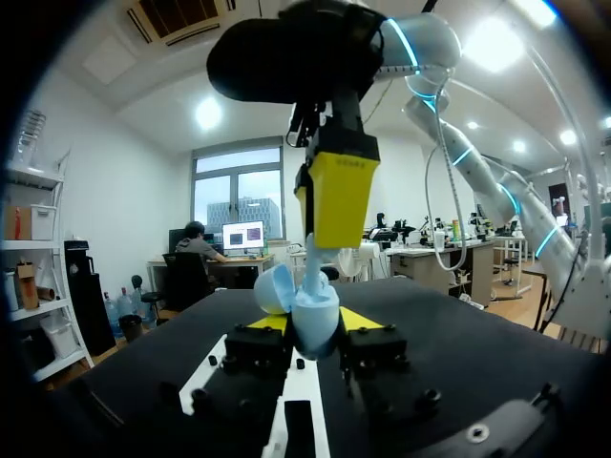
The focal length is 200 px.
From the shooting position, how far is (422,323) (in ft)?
0.961

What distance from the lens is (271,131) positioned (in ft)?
8.618

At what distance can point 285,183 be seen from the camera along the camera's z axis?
2876 millimetres

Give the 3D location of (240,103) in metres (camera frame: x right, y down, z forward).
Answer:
(-0.858, -1.501, 1.855)

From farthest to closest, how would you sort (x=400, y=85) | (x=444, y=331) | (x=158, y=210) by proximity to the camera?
(x=158, y=210) > (x=400, y=85) > (x=444, y=331)

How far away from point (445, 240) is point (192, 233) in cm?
246.7

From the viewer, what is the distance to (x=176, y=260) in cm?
148.8

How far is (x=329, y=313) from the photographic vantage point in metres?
0.084

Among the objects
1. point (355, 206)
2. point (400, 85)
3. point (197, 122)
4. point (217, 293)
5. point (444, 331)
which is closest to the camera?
point (355, 206)

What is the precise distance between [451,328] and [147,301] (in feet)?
7.769

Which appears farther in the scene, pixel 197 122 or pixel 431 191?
pixel 431 191

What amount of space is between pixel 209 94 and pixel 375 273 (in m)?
2.963

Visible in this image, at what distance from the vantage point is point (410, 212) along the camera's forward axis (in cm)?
274.3

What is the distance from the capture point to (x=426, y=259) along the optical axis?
129.5 cm

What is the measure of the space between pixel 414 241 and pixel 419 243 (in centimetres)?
23.3

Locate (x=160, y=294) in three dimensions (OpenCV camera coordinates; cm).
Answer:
(-173.0, 69.0, 170.0)

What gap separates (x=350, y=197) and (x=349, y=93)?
0.174ft

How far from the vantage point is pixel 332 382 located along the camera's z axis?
18.2 cm

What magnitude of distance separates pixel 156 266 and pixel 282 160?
2.385m

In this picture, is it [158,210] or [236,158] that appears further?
[236,158]

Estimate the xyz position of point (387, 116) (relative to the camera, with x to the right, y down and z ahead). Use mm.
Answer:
(997, -1596, 2292)

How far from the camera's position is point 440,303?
362mm

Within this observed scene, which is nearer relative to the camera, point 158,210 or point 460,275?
point 460,275
